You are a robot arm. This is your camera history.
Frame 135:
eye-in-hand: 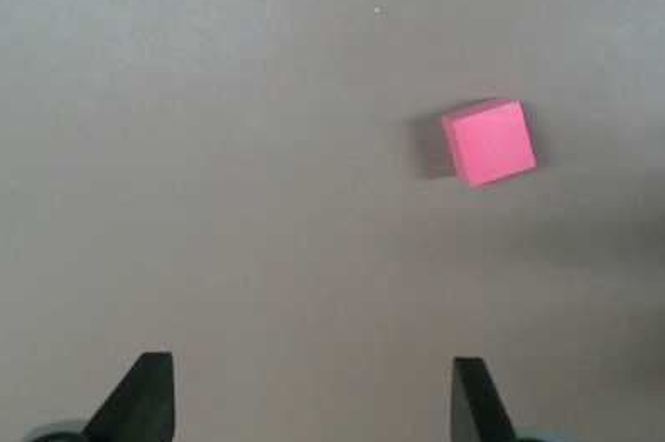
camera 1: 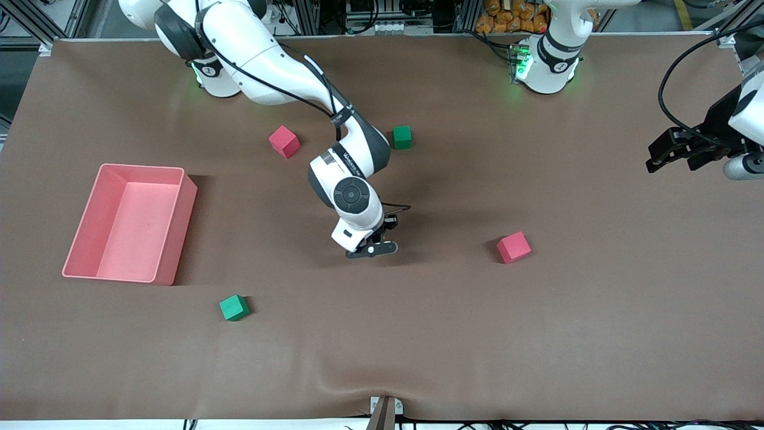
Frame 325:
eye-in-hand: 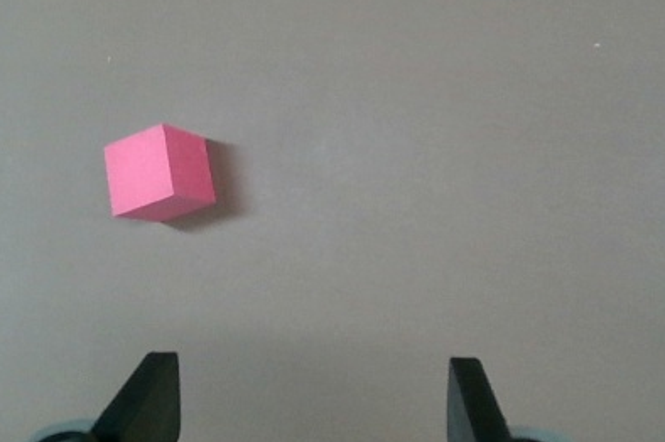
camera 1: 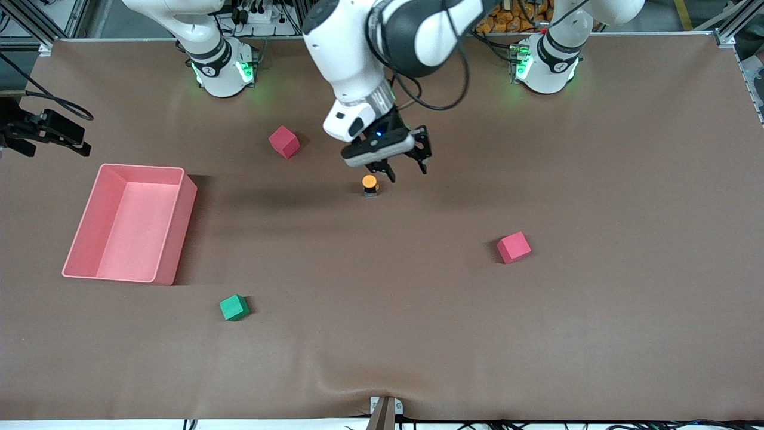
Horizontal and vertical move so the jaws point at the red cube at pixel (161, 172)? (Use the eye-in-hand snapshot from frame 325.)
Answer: left 0.137 m and up 0.023 m
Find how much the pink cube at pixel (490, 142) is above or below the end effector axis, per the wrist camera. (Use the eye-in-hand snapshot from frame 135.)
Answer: up 0.043 m
